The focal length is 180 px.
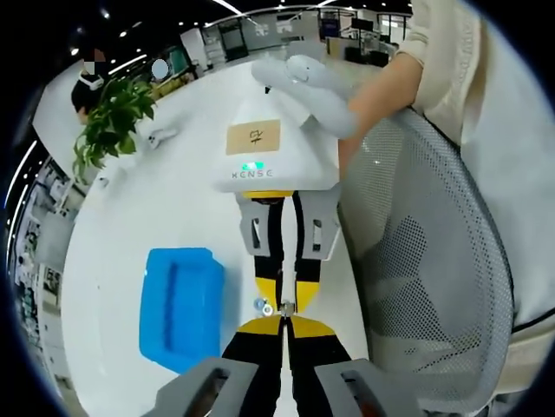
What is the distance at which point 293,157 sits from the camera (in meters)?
0.07

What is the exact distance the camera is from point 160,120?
637mm

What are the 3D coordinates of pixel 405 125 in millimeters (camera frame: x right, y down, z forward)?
(147, -126, 169)

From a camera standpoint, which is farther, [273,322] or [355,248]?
[355,248]

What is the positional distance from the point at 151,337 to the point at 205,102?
0.83 meters

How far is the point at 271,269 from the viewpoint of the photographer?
159mm

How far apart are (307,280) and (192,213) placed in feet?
0.85

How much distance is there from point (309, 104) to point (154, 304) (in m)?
0.30

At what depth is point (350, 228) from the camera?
10.47 inches

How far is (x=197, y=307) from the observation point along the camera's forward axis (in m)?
0.22

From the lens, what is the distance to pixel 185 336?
0.669 feet

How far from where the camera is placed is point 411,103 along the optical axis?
0.490 feet

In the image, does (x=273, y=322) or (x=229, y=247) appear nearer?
(x=273, y=322)

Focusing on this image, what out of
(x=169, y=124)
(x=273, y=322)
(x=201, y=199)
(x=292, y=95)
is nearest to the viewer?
(x=292, y=95)

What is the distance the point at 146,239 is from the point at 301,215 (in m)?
0.35

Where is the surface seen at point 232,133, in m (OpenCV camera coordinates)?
(-0.024, -0.040, 0.070)

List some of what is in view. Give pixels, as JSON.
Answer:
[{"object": "ring washer", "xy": [258, 304]}]

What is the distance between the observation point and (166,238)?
292 millimetres
